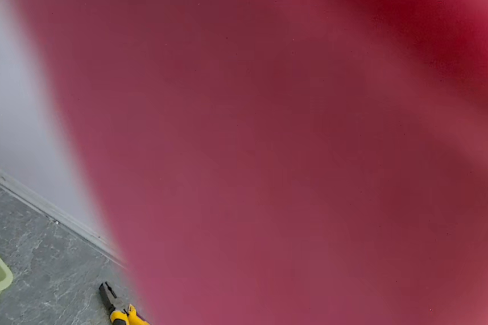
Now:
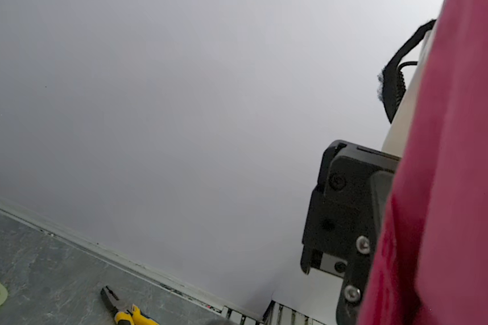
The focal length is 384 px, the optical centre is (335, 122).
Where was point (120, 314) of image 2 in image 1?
[117, 313]
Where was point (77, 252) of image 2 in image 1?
[79, 243]
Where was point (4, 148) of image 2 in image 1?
[22, 129]
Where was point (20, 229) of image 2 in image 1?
[27, 213]
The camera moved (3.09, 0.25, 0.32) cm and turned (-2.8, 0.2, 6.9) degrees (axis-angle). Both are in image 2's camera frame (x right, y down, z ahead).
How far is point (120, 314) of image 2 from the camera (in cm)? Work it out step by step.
Same point in image 1: (117, 313)
Lens distortion: small, but non-square pixels can throw off triangulation
Depth by eye: about 58.4 cm
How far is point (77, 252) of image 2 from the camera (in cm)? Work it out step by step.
Same point in image 1: (79, 243)
Lens distortion: small, but non-square pixels can throw off triangulation
Depth by eye: about 65.7 cm
